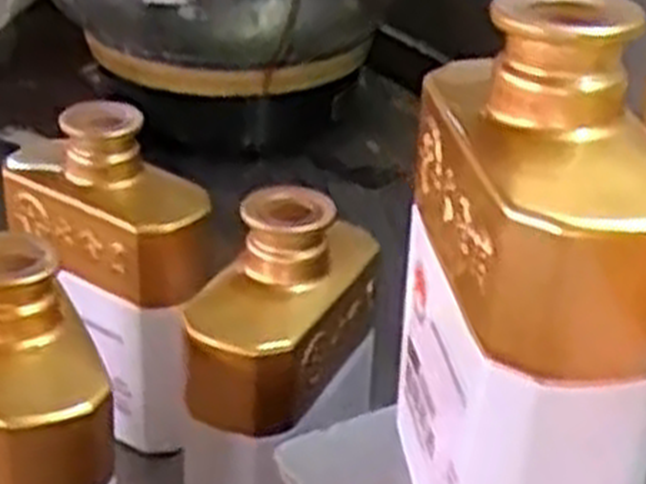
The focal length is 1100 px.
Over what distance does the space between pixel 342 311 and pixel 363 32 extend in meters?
0.374

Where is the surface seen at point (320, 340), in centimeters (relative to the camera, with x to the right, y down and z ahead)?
(-0.1, 4.0, 44.0)

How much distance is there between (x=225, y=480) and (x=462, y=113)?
23.4 cm

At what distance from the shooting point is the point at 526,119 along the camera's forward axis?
11.14 inches

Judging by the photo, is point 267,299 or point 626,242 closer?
point 626,242

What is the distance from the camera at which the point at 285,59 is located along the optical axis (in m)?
0.767

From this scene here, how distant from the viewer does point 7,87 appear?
0.943 m

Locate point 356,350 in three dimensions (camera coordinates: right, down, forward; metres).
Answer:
(0.015, 0.048, 0.487)

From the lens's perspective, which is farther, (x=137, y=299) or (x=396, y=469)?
(x=137, y=299)

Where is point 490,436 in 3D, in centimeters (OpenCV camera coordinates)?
(4.4, 5.1, 28.4)

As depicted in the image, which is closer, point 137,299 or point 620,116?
point 620,116

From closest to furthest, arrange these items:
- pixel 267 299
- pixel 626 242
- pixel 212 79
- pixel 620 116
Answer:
pixel 626 242, pixel 620 116, pixel 267 299, pixel 212 79

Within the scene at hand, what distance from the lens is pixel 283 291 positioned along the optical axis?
1.447 ft

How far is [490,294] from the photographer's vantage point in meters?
0.267

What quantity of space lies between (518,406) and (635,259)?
0.153 feet

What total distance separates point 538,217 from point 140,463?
1.141ft

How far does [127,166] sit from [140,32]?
0.248 meters

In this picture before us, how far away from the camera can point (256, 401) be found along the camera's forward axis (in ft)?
1.394

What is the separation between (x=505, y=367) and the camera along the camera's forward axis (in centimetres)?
27.0

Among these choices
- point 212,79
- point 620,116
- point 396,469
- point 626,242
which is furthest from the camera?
point 212,79

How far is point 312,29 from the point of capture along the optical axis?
76.2 cm

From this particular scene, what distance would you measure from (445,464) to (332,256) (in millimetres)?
143

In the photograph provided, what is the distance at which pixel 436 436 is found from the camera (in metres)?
0.329
